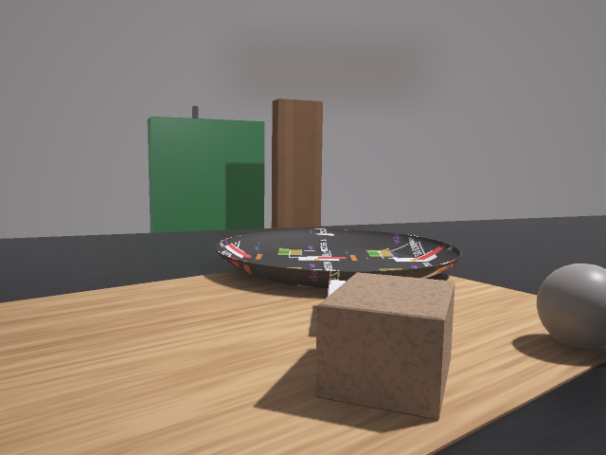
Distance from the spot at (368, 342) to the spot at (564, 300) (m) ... 0.135
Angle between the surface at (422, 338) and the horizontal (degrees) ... 90
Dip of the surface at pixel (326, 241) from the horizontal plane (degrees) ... 32
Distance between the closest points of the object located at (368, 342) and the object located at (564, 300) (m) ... 0.062
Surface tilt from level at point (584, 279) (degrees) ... 39
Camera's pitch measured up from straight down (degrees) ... 82
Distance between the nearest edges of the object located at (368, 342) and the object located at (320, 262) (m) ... 0.101
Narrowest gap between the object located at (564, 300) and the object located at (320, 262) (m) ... 0.109
